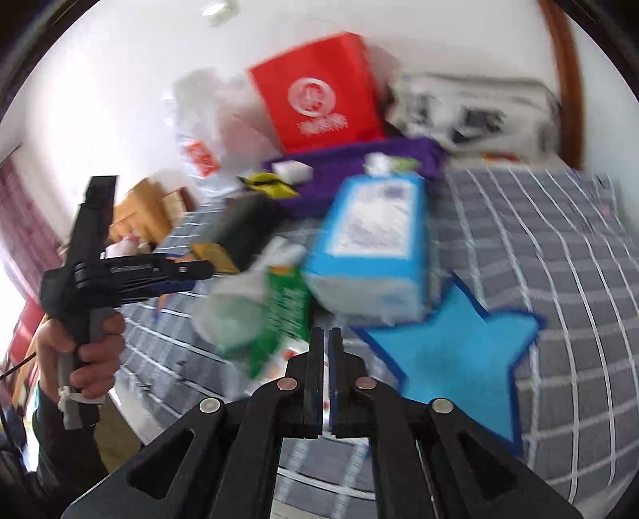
(1) Is the point at 296,371 nearer the camera than the point at 164,420, or is it the reverse?
Solution: point at 296,371
(2) please estimate depth for the point at 395,198
Answer in inches. No need to be exact. Number only.
Solution: 9
(3) Pick the nearer of the point at 289,260 and the point at 493,335.
Solution: point at 493,335
(4) 1.6 inches: is the point at 288,418 farther than that from the camera?
Solution: Yes.
(5) Report the depth value at the point at 161,203. Answer in inches. No need to be exact. Number only.
Solution: 35
